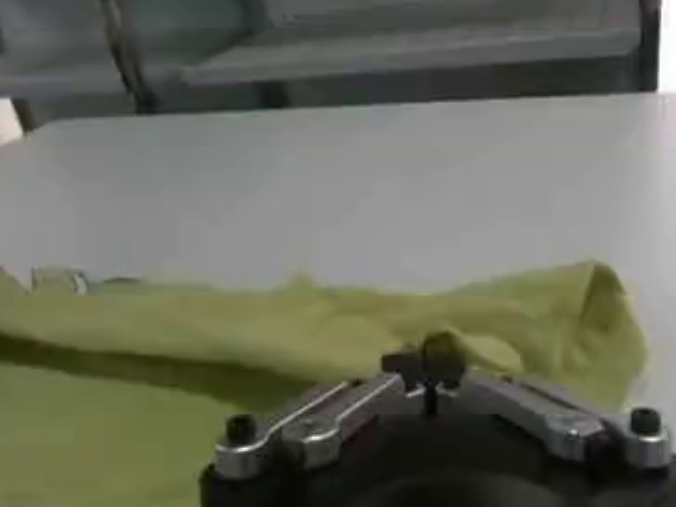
1. Is pixel (10,387) set back farther from the camera than pixel (25,273)?
A: No
B: Yes
A
2. Does pixel (23,253) or pixel (214,424) sit farther from the camera?
A: pixel (23,253)
B: pixel (214,424)
A
3. Depth-wise, pixel (429,62) or pixel (182,496): which comes first?
A: pixel (429,62)
B: pixel (182,496)
B
4. How far does the camera sit from pixel (463,156)?
A: 35 in
B: 19 in
B
